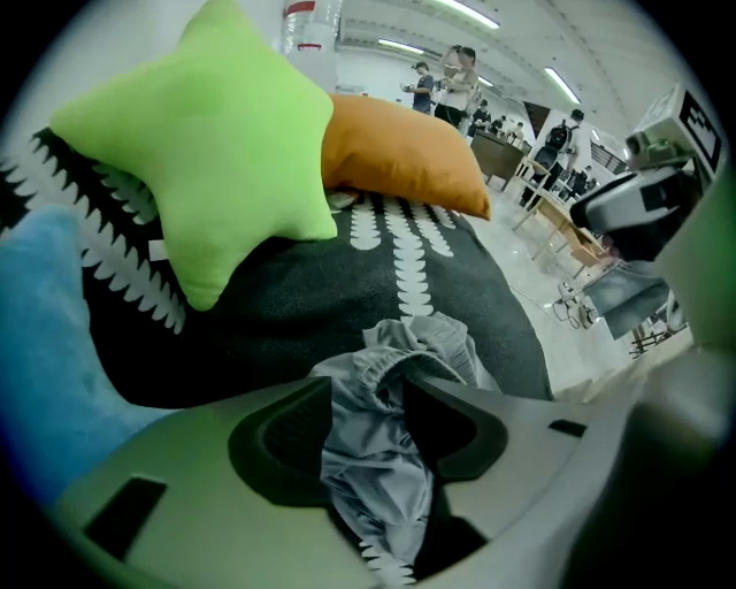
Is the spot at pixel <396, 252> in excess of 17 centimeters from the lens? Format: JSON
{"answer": true}

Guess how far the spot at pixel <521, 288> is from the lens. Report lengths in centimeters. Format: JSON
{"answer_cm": 94.3}

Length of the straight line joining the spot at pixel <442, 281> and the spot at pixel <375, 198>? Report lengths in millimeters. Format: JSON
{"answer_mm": 259}

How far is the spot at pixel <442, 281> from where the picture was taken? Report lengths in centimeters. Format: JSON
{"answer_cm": 25.4}

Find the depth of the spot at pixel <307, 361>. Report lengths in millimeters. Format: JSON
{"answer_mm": 172}

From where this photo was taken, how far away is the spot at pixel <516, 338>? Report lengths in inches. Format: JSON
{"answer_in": 8.9}

